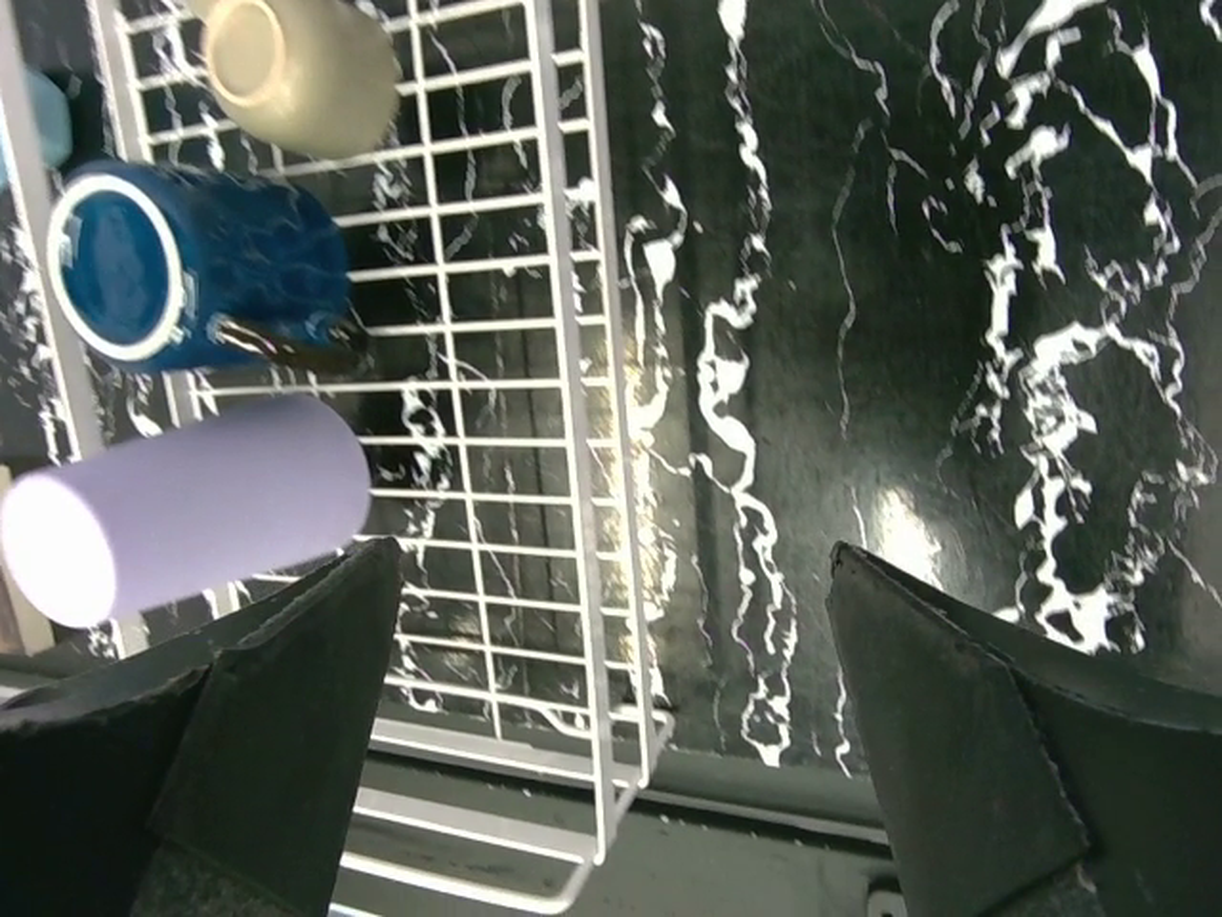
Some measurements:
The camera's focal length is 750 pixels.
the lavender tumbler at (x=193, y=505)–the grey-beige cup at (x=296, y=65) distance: 17.5 centimetres
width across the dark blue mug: 8.1 centimetres
